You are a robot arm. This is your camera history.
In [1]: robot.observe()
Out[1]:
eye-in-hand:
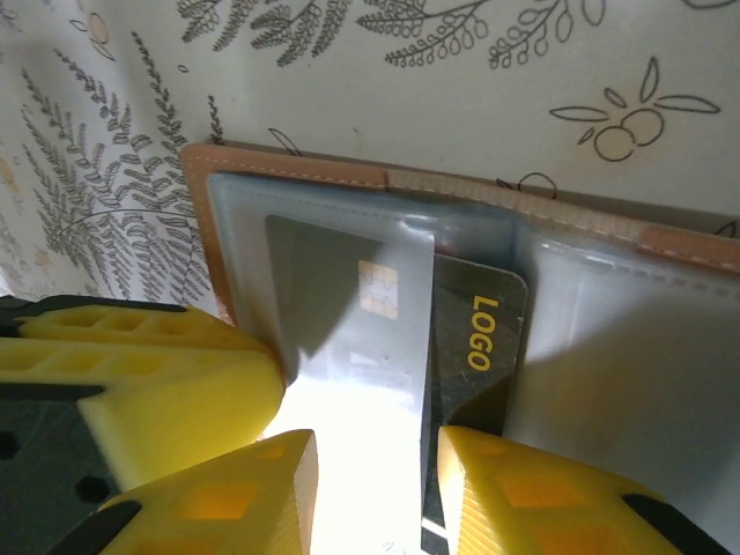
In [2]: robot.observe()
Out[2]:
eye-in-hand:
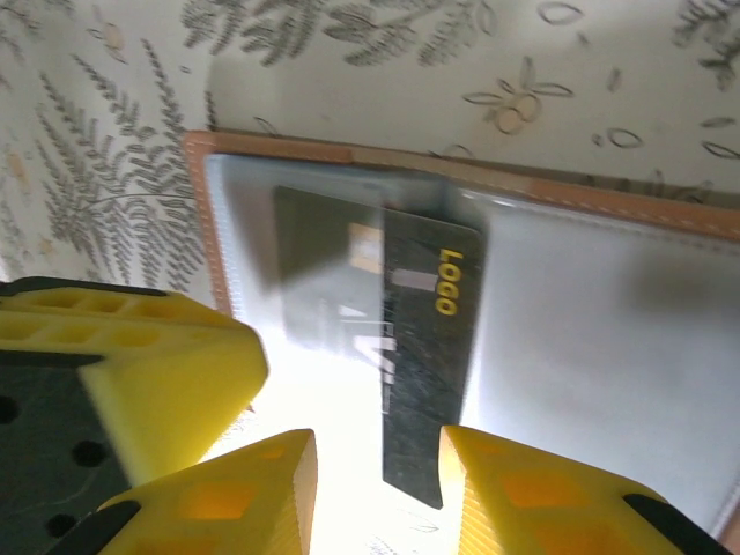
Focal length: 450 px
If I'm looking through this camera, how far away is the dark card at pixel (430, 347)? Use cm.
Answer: Approximately 10.6 centimetres.
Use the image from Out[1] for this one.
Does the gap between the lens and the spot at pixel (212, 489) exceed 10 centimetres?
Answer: Nope.
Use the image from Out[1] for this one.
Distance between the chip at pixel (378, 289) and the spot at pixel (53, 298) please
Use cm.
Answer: Approximately 9.7 centimetres.
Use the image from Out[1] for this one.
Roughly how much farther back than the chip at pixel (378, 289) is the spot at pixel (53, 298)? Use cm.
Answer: Approximately 3.3 centimetres.
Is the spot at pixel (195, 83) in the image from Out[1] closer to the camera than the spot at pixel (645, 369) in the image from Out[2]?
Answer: Nope.
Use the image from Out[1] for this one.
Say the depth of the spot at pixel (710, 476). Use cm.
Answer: Approximately 7.4 centimetres.
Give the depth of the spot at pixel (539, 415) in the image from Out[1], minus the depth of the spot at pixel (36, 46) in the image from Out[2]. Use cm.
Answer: -8.0 centimetres.
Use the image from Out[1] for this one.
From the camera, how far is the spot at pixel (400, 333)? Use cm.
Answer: Approximately 9.6 centimetres.
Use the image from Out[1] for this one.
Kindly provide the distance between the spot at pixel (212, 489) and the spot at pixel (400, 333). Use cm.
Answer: Approximately 4.5 centimetres.
